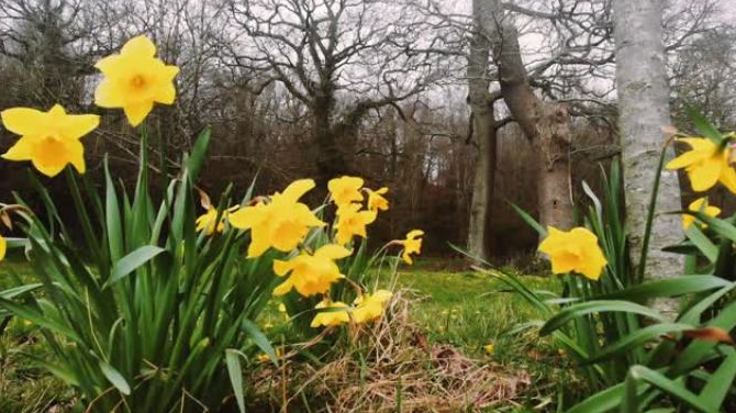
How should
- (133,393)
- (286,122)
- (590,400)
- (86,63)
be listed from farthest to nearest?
(286,122) → (86,63) → (133,393) → (590,400)

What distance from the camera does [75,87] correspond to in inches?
375

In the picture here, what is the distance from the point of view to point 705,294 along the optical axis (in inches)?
43.1

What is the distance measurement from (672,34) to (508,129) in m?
7.94

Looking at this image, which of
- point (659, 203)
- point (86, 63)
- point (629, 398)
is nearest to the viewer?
point (629, 398)

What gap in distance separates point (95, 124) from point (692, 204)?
1452mm

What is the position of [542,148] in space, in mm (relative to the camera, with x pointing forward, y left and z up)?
(10167, -3322, 1101)

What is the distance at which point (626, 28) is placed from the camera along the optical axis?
2896mm

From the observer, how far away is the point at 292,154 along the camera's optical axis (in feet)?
42.7

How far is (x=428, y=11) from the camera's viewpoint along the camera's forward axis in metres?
10.1

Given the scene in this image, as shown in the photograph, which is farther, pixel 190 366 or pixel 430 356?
pixel 430 356

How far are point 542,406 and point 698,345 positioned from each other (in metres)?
0.53

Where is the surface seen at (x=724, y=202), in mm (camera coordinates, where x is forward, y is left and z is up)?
(14180, -9481, 103)

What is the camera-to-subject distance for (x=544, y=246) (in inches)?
44.1

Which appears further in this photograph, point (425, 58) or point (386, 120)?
point (386, 120)

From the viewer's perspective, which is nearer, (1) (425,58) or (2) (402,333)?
(2) (402,333)

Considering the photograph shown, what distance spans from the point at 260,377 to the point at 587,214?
1.07 m

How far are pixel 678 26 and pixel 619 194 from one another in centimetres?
974

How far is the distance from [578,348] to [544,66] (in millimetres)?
10055

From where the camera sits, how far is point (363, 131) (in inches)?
565

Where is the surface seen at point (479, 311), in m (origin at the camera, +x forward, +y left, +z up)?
(2.73, -0.57, -0.54)

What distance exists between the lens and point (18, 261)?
926cm

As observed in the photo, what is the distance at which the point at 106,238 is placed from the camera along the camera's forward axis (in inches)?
41.7
